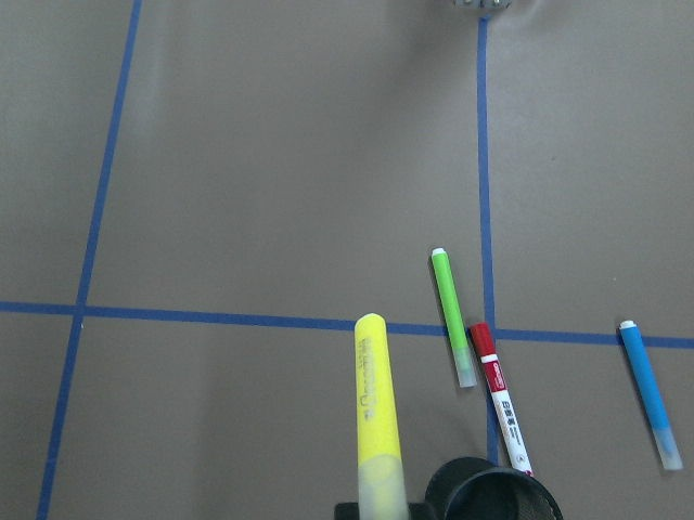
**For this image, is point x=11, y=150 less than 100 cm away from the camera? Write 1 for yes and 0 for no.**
1

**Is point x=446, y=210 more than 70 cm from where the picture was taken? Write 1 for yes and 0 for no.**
0

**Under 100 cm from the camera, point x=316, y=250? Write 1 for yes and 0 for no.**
1

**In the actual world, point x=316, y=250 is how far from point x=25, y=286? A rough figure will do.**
29 cm

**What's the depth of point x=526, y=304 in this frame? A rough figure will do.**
49 cm

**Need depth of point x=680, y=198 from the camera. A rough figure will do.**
52 cm

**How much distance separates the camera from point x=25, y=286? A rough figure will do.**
50 cm

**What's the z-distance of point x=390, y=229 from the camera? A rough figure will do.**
51 cm

